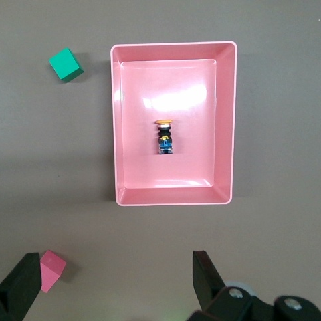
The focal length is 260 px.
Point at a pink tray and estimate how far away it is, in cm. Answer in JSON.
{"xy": [224, 128], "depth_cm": 55.4}
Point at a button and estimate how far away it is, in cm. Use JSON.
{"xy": [165, 138], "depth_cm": 57.7}
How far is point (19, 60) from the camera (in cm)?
59.2
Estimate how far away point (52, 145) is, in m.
0.62
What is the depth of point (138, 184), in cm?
63.6
